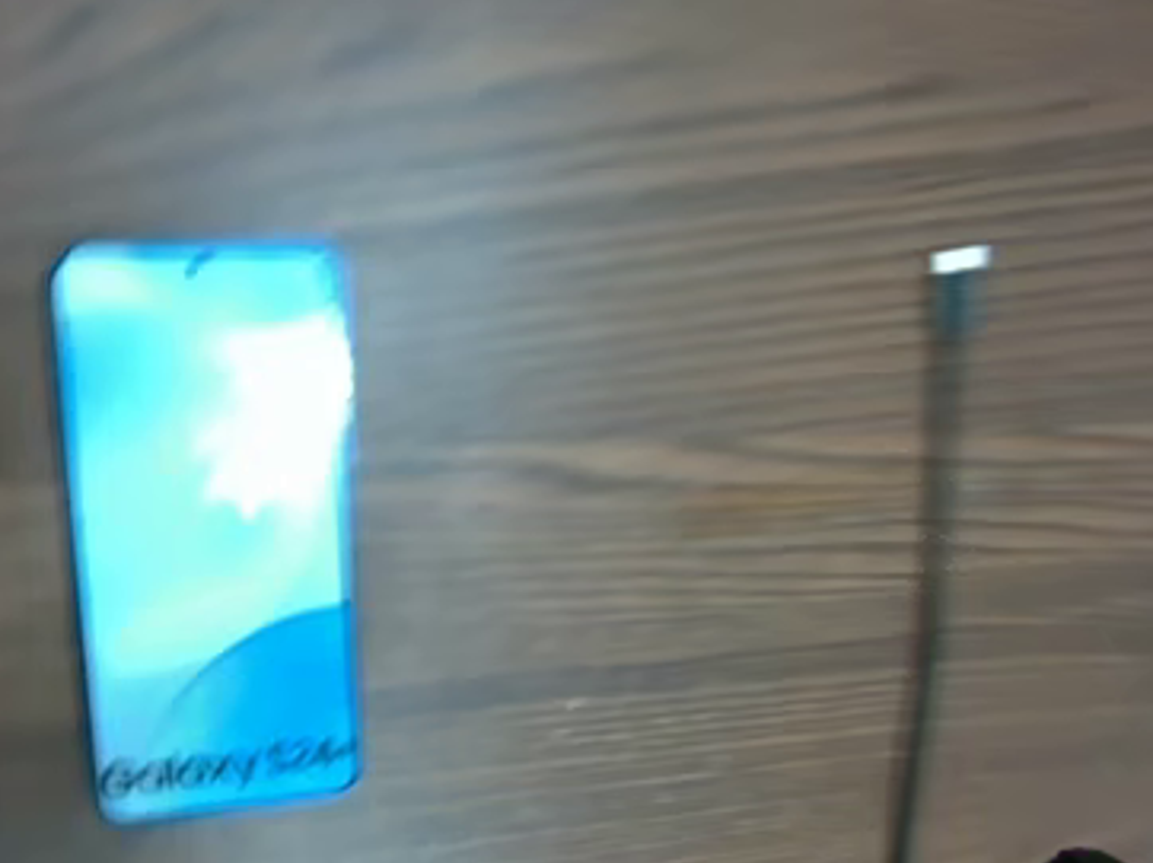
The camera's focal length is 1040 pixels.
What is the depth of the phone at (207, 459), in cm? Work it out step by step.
Physical span ≈ 15.8 cm
Endpoints: (198, 247), (224, 810)
Span in the image = sqrt((224 - 198)^2 + (810 - 247)^2) = 564 px
Distance = focal length * physical span / span in the image = 1040 * 15.8 / 564 = 29.1 cm
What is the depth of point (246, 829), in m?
0.310
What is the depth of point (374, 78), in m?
0.296
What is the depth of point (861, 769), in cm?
37.7
